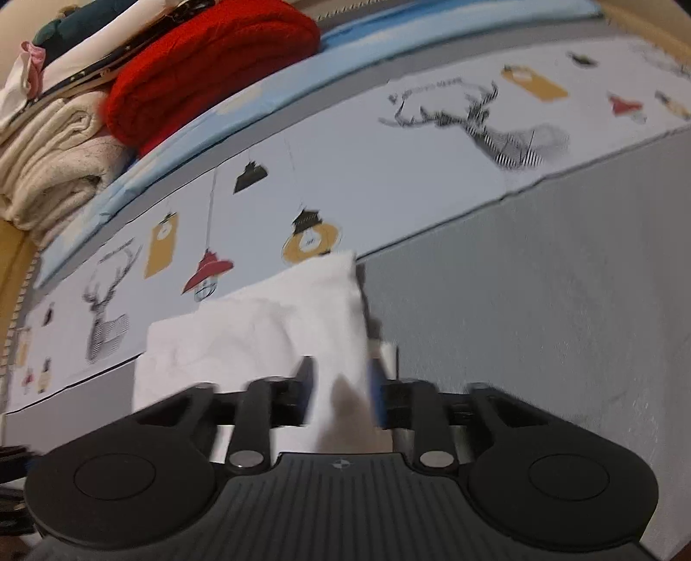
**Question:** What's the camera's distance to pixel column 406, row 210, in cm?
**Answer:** 29.7 cm

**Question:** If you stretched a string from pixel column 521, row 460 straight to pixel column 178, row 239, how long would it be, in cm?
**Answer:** 47.4 cm

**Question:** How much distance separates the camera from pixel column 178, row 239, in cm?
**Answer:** 42.2 cm

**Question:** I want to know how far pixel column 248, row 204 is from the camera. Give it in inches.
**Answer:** 15.6 in

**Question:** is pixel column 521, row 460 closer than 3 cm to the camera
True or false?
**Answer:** false

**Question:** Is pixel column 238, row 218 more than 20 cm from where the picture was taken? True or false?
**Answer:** true

